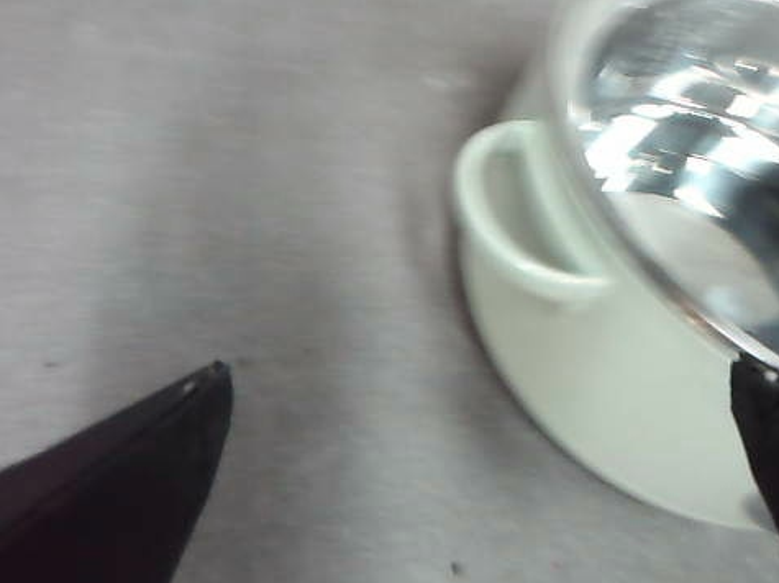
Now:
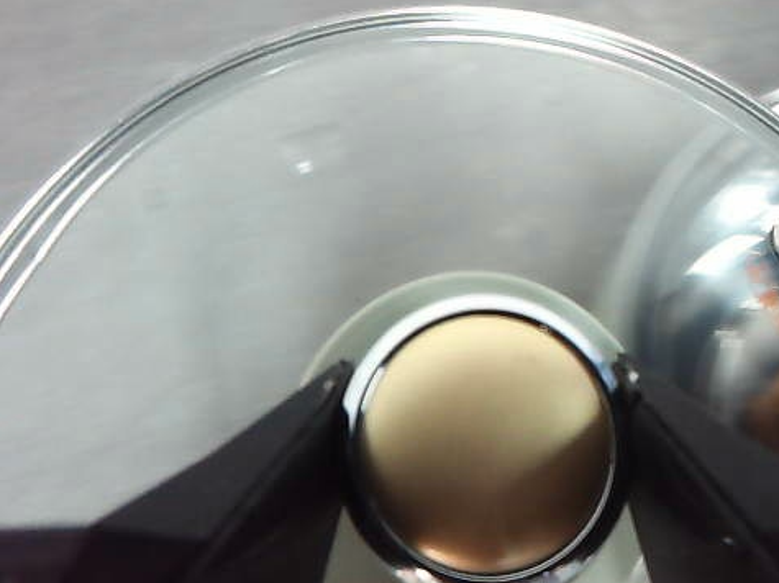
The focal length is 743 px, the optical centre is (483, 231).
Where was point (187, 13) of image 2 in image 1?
out of view
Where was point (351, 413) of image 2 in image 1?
moved
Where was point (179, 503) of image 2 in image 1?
on the gripper
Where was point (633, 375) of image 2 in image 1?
on the gripper
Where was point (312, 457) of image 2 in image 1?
on the gripper
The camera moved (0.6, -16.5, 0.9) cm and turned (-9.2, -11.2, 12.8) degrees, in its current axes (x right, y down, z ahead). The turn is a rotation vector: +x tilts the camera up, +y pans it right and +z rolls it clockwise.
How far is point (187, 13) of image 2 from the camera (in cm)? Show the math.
Same point in image 1: out of view, so can't triangulate
Estimated depth: about 49.1 cm
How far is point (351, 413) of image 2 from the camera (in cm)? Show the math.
Same point in image 1: it moved, so can't triangulate
Estimated depth: about 11.4 cm
